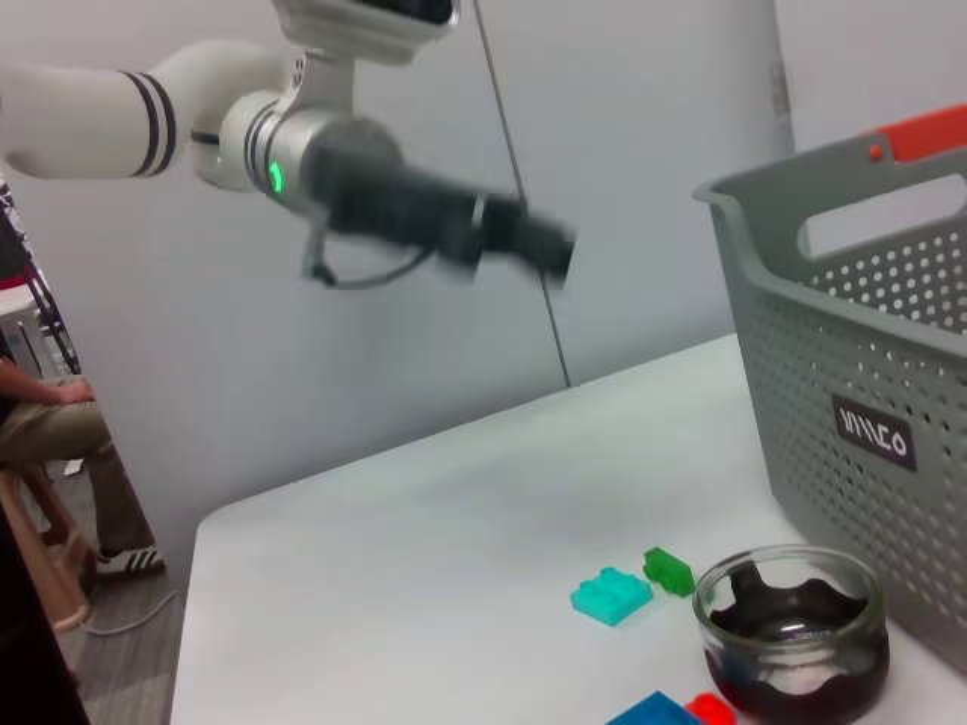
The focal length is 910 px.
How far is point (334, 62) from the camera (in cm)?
51.0
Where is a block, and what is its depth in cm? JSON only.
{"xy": [612, 595], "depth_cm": 49.7}
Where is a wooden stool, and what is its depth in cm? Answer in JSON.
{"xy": [55, 573], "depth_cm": 249.2}
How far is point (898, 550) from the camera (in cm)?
39.7
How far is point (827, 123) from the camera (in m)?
0.796
